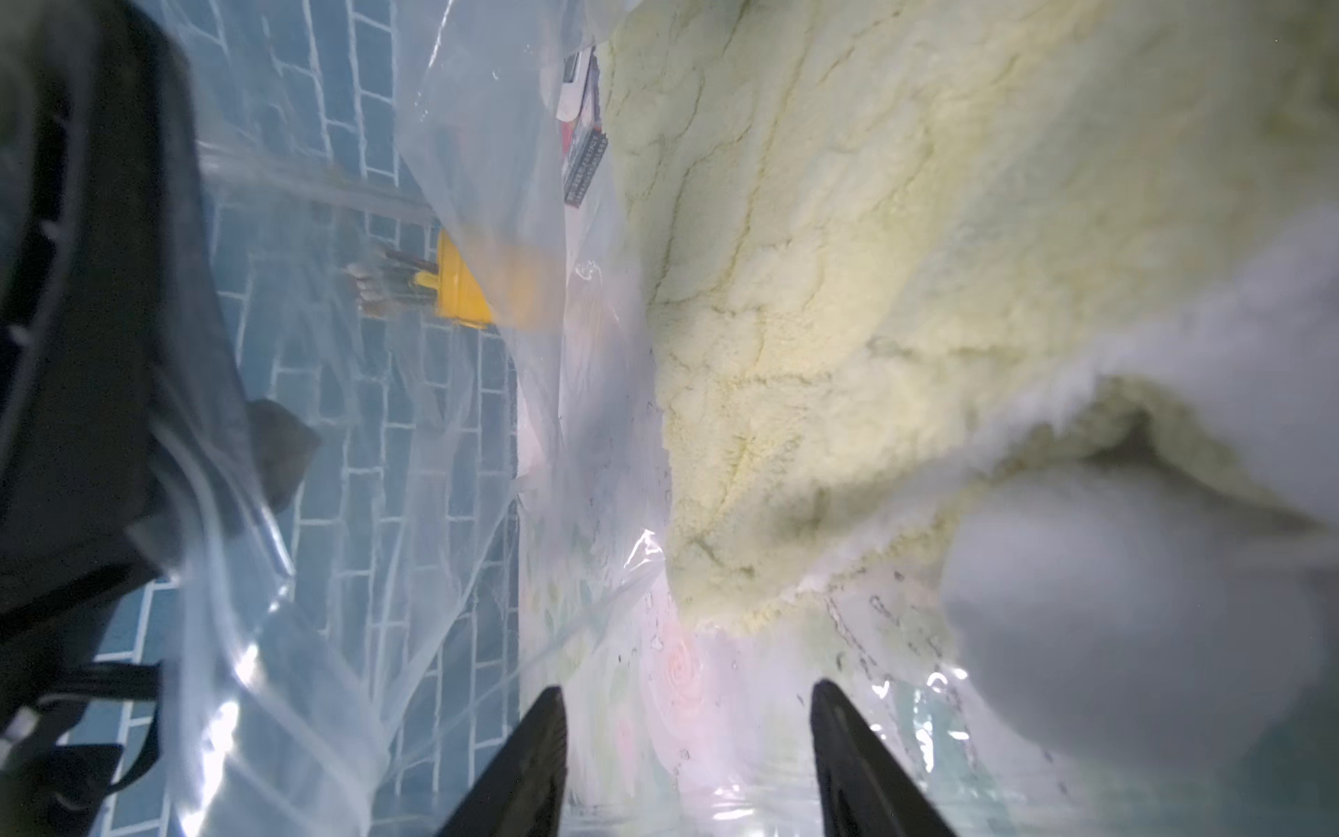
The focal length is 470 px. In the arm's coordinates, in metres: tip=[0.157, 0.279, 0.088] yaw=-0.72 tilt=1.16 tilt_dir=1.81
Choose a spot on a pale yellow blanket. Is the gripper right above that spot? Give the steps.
Pale yellow blanket: at (869, 254)
Going straight down, the gripper lands at: (925, 640)
Error right in the image: about -0.008 m
Error up in the image: about 0.106 m
Image right, in the arm's axes = (cos(yaw), sin(yaw)) = (cos(-0.72), sin(-0.72)) = (0.752, -0.659)
Image up, in the arm's axes = (-sin(yaw), cos(yaw)) = (0.659, 0.752)
Move = error right * image right + error up * image up = -0.008 * (0.752, -0.659) + 0.106 * (0.659, 0.752) = (0.064, 0.085) m
Goal = tip + move = (0.157, 0.279) + (0.064, 0.085) = (0.221, 0.364) m
Length of the move = sqrt(0.064^2 + 0.085^2) = 0.106 m
Lined up (within 0.02 m)? 0.106 >= 0.02, so no
